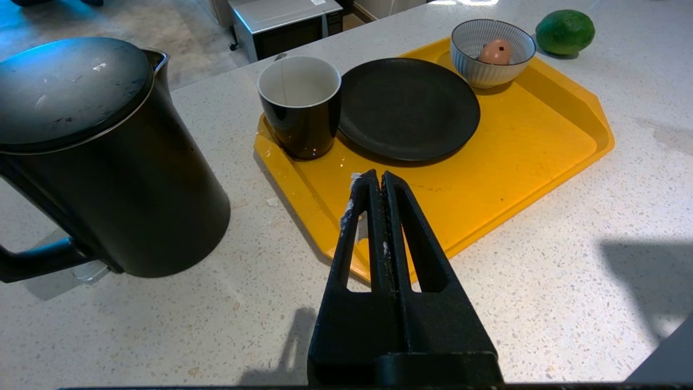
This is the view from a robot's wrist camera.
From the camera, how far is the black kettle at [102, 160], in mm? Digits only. 233
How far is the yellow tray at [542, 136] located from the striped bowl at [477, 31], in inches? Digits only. 7.3
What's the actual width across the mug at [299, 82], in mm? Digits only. 83
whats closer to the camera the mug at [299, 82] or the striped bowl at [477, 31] mug
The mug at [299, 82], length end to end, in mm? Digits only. 118
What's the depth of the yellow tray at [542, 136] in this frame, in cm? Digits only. 47.2
